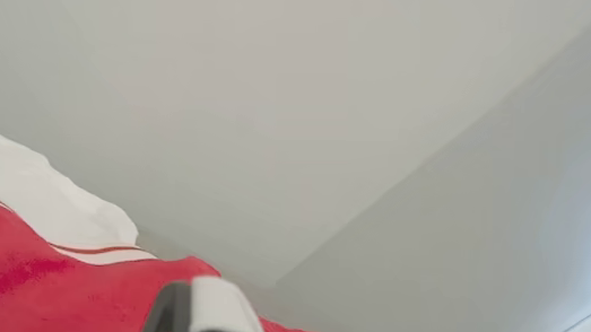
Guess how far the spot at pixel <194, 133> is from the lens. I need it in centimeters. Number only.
60.0
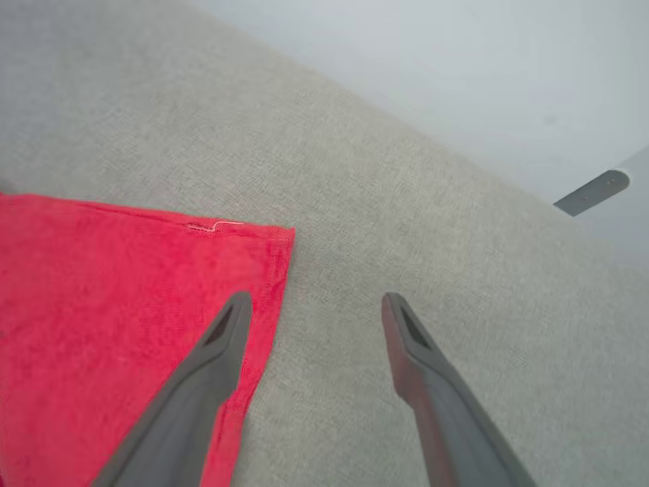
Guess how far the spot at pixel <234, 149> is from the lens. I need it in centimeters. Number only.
28.1
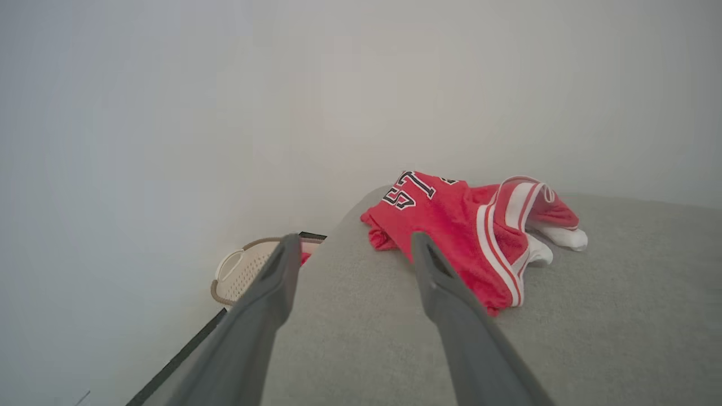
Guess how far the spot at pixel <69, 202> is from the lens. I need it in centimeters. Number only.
43.9
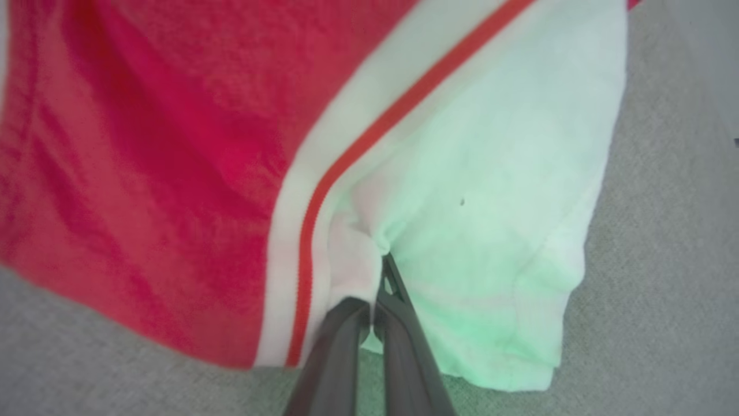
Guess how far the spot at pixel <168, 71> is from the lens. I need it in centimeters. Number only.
7.9
